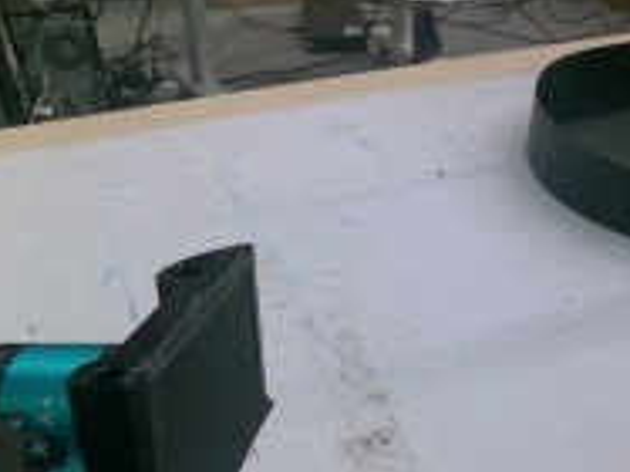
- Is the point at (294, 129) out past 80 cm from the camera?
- Nope.
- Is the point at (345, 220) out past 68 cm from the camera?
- Nope.
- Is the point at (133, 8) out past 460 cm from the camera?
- Nope.
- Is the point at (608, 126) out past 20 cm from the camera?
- Yep.
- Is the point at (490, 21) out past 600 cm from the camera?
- Nope.
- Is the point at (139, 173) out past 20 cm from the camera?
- Yep.
